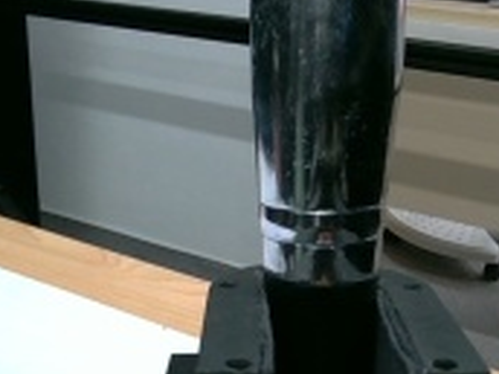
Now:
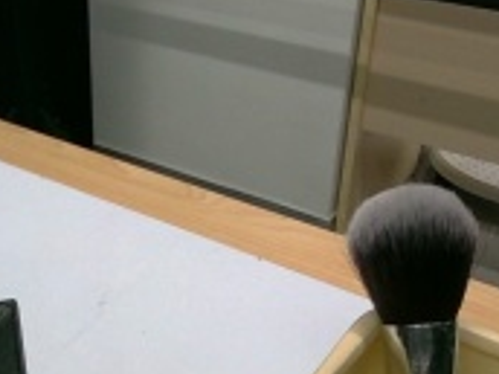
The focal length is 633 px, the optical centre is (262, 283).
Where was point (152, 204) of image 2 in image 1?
[60, 272]
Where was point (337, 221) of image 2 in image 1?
hidden
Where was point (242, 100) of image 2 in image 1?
[187, 162]
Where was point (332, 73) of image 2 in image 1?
hidden
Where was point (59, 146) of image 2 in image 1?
out of view
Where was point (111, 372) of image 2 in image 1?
out of view
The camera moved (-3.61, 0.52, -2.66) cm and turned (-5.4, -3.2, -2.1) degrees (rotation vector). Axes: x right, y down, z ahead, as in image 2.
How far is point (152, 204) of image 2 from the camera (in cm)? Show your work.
In image 1: (60, 272)
Lens distortion: small
Corrected for the turn = (60, 272) rotated by (5.4, 3.2, 2.1) degrees = (99, 206)
Shift in x = 99 - 152 = -53 px
Pixels from centre = 99 - 262 = -163 px
Depth = (focal length × move right - pixels from centre × move ahead) / shift = (633 × (-3.61) - (-163) × (-2.66)) / (-53) = (-2285.13 - 433.58) / (-53) = -2718.71 / (-53) = 51.3 cm
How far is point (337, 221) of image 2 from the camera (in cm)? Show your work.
In image 1: hidden, so can't triangulate
Depth by eye ≈ 157.6 cm
